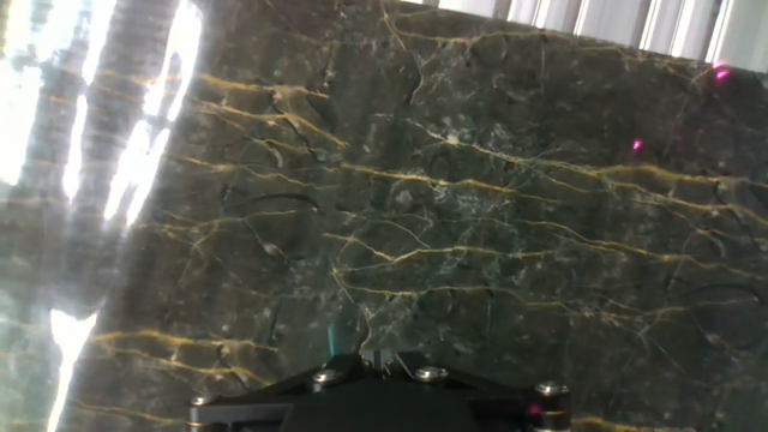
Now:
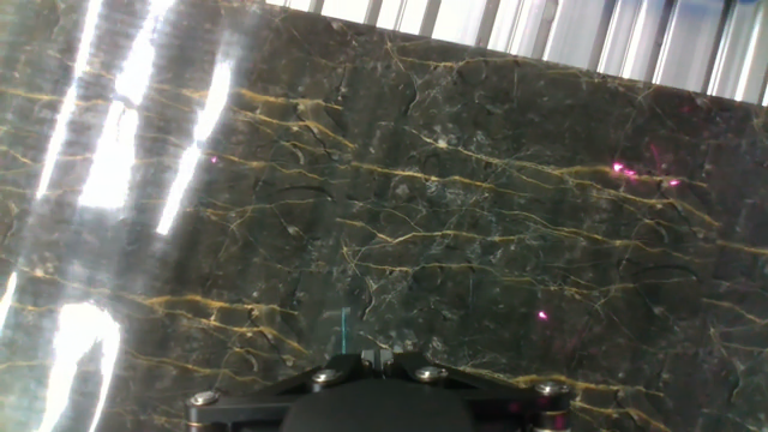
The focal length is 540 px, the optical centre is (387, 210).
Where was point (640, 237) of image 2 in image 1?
[692, 250]
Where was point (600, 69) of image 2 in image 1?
[644, 45]
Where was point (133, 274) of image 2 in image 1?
[75, 305]
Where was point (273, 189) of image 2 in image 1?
[244, 198]
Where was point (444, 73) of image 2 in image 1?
[455, 52]
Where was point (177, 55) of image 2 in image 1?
[121, 33]
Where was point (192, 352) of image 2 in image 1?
[150, 399]
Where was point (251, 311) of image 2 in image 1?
[220, 348]
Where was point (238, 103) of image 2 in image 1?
[198, 92]
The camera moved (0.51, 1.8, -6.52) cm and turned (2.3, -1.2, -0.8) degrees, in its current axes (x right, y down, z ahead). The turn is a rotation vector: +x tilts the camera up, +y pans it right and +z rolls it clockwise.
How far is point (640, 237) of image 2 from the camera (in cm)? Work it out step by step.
Match in image 1: (692, 250)
Lens distortion: small
Corrected for the turn = (692, 250) rotated by (-2.3, 1.2, 0.8) degrees = (708, 277)
Disparity in x = 708 − 640 = 68 px
Pixels from centre = 708 − 387 = 321 px
Depth = (focal length × move right − pixels from centre × move ahead) ÷ disparity = (540 × 0.51 − 321 × (-6.52)) ÷ 68 = (275.4 − (-2092.92)) ÷ 68 = 2368.32 ÷ 68 = 34.8 cm
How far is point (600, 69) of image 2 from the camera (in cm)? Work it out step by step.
Match in image 1: (644, 45)
Lens distortion: small
Corrected for the turn = (644, 45) rotated by (-2.3, 1.2, 0.8) degrees = (657, 71)
Disparity in x = 657 − 600 = 57 px
Pixels from centre = 657 − 387 = 270 px
Depth = (focal length × move right − pixels from centre × move ahead) ÷ disparity = (540 × 0.51 − 270 × (-6.52)) ÷ 57 = (275.4 − (-1760.4)) ÷ 57 = 2035.8 ÷ 57 = 35.7 cm
